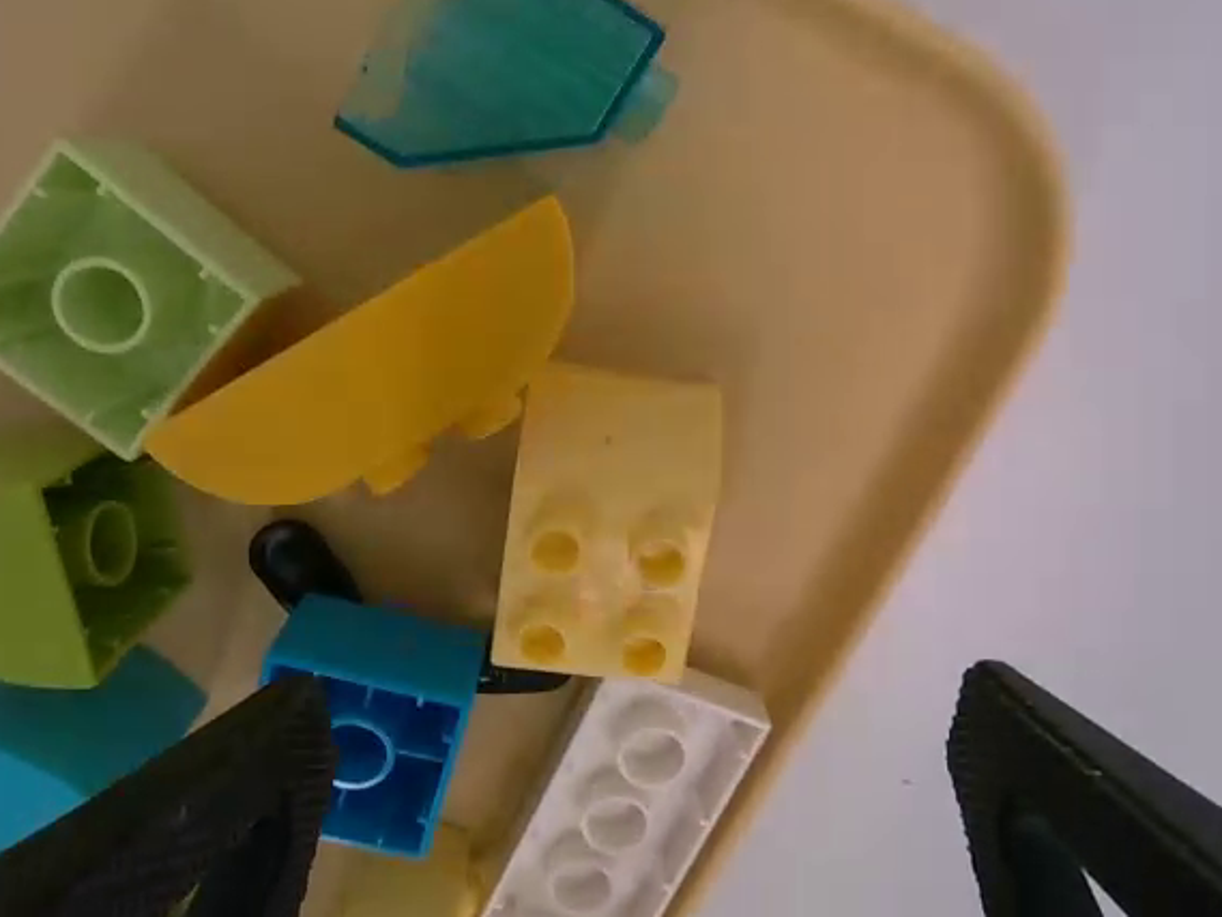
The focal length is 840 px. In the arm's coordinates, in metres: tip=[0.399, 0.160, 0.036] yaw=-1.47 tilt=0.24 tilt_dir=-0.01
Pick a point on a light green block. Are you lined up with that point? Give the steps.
Light green block: pixel (110, 297)
Spot straight below the gripper: (637, 568)
Gap right in the picture ≈ -0.075 m
Gap up in the picture ≈ 0.044 m
Picture right, in the arm's axes = (cos(yaw), sin(yaw)) = (cos(-1.47), sin(-1.47)) = (0.101, -0.995)
Picture up, in the arm's axes = (-sin(yaw), cos(yaw)) = (0.995, 0.101)
Move = gap right · picture right + gap up · picture up = -0.075 · (0.101, -0.995) + 0.044 · (0.995, 0.101) = (0.036, 0.079) m
Target = tip + move = (0.399, 0.160) + (0.036, 0.079) = (0.435, 0.239) m
Length of the move = √(0.036² + 0.079²) = 0.087 m
Lined up (within 0.02 m)? 0.087 ≥ 0.02, so no
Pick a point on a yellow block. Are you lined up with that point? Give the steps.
Yellow block: pixel (613, 518)
Spot straight below the gripper: (637, 568)
Gap right in the picture ≈ -0.004 m
Gap up in the picture ≈ 0.007 m
Picture right, in the arm's axes = (cos(yaw), sin(yaw)) = (cos(-1.47), sin(-1.47)) = (0.101, -0.995)
Picture up, in the arm's axes = (-sin(yaw), cos(yaw)) = (0.995, 0.101)
Move = gap right · picture right + gap up · picture up = -0.004 · (0.101, -0.995) + 0.007 · (0.995, 0.101) = (0.007, 0.005) m
Target = tip + move = (0.399, 0.160) + (0.007, 0.005) = (0.406, 0.165) m
Length of the move = √(0.007² + 0.005²) = 0.009 m
Lined up (within 0.02 m)? 0.009 < 0.02, so yes
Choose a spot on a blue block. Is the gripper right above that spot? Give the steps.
Blue block: pixel (376, 720)
Spot straight below the gripper: (637, 568)
Gap right in the picture ≈ -0.041 m
Gap up in the picture ≈ -0.022 m
Picture right, in the arm's axes = (cos(yaw), sin(yaw)) = (cos(-1.47), sin(-1.47)) = (0.101, -0.995)
Picture up, in the arm's axes = (-sin(yaw), cos(yaw)) = (0.995, 0.101)
Move = gap right · picture right + gap up · picture up = -0.041 · (0.101, -0.995) + (-0.022) · (0.995, 0.101) = (-0.026, 0.039) m
Target = tip + move = (0.399, 0.160) + (-0.026, 0.039) = (0.373, 0.199) m
Length of the move = √((-0.026)² + 0.039²) = 0.047 m
Lined up (within 0.02 m)? 0.047 ≥ 0.02, so no
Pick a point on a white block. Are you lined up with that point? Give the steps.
White block: pixel (628, 799)
Spot straight below the gripper: (637, 568)
Gap right in the picture ≈ -0.002 m
Gap up in the picture ≈ -0.052 m
Picture right, in the arm's axes = (cos(yaw), sin(yaw)) = (cos(-1.47), sin(-1.47)) = (0.101, -0.995)
Picture up, in the arm's axes = (-sin(yaw), cos(yaw)) = (0.995, 0.101)
Move = gap right · picture right + gap up · picture up = -0.002 · (0.101, -0.995) + (-0.052) · (0.995, 0.101) = (-0.052, -0.003) m
Target = tip + move = (0.399, 0.160) + (-0.052, -0.003) = (0.347, 0.157) m
Length of the move = √((-0.052)² + (-0.003)²) = 0.052 m
Lined up (within 0.02 m)? 0.052 ≥ 0.02, so no
